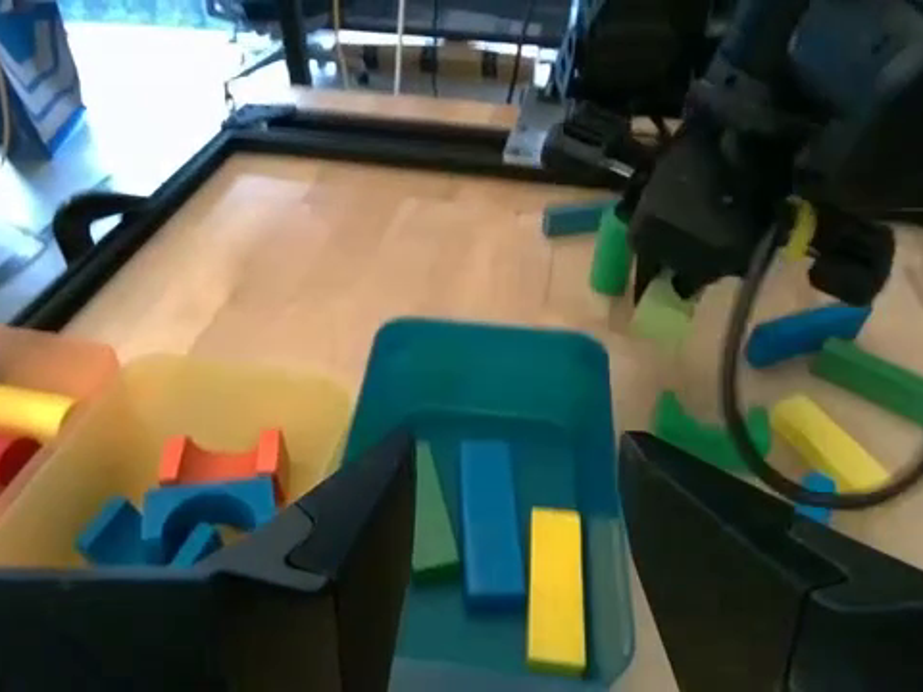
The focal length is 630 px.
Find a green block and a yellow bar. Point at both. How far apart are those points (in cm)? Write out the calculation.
Green block: pixel (895, 387), depth: about 38.0 cm
Yellow bar: pixel (558, 606), depth: about 28.1 cm
Difference in the image plane: about 24.4 cm
Depth difference = 38.0 - 28.1 = 9.9 cm
Total distance = sqrt(difference in the image plane^2 + depth difference^2) = sqrt(24.4^2 + 9.9^2) = 26.3 cm
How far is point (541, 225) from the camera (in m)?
0.543
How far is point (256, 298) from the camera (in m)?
0.467
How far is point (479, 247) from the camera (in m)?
0.520
